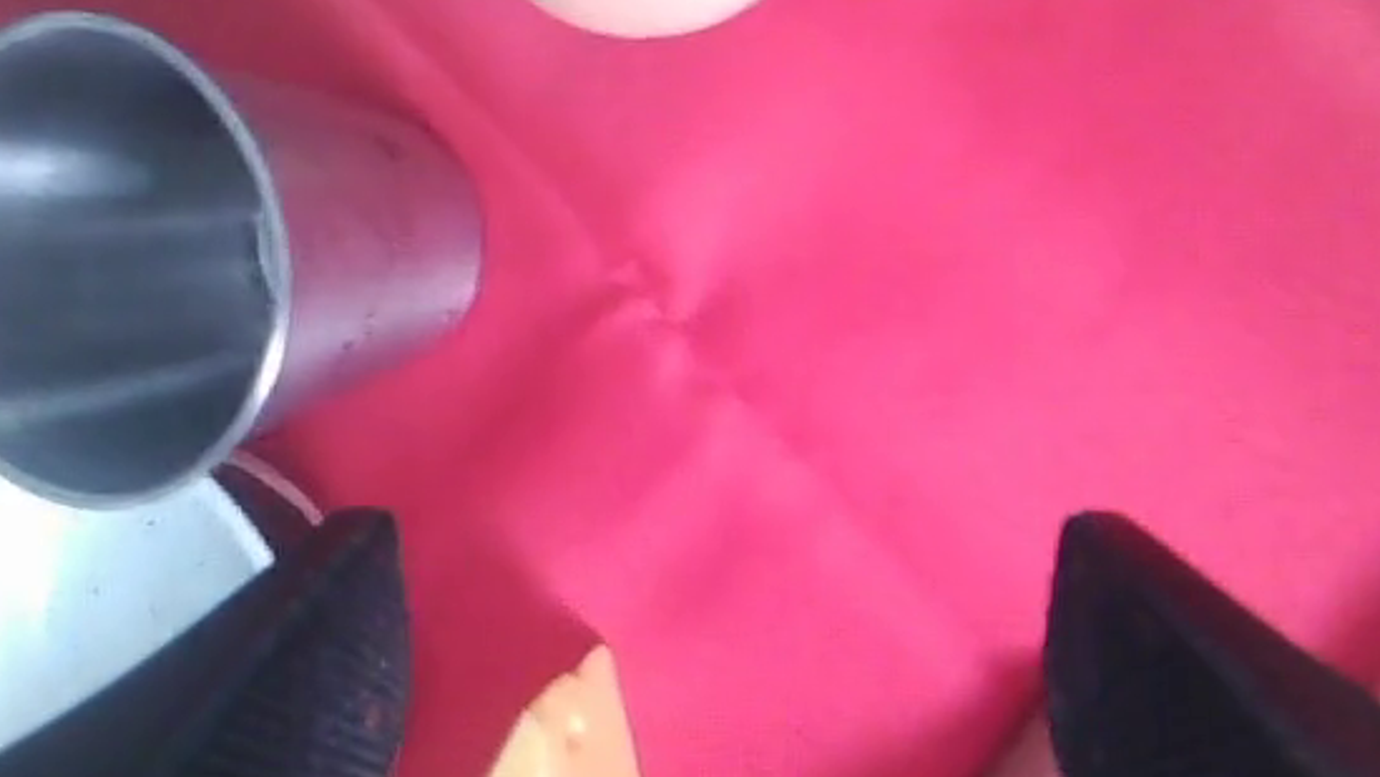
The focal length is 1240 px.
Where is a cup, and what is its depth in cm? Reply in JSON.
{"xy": [177, 247], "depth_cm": 26.0}
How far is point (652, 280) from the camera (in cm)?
24.9
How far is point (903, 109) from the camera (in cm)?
22.9
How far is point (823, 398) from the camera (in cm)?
23.9
